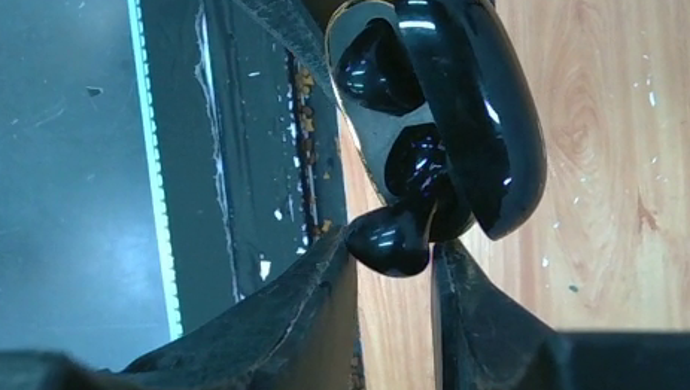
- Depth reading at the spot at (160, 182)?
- Maybe 20.5 in.
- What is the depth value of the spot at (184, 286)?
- 20.7 in, roughly.
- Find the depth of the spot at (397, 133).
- Depth: 5.1 in.
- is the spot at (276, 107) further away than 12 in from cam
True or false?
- true
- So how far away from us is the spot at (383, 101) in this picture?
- Its depth is about 4.9 in.
